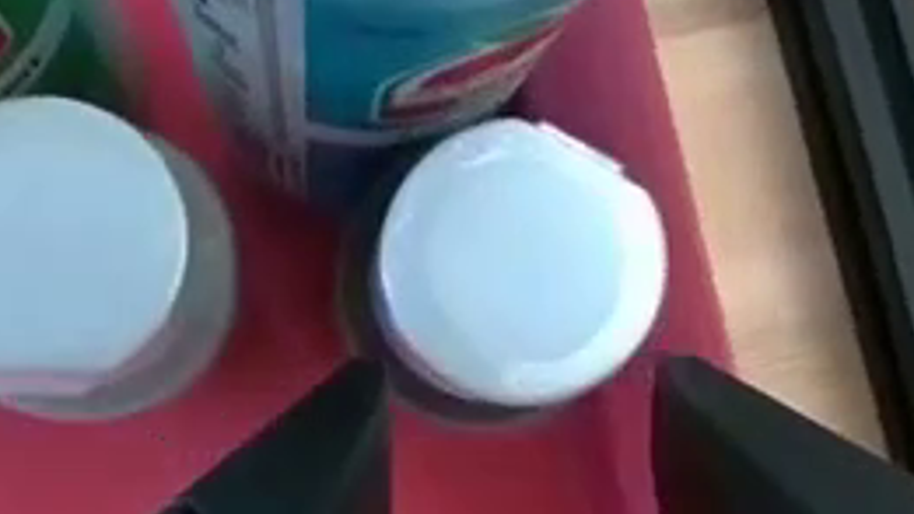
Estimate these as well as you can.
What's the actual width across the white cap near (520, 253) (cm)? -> 3cm
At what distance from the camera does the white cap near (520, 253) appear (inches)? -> 4in
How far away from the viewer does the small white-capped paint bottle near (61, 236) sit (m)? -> 0.10m
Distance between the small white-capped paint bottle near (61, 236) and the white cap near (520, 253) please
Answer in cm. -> 4cm
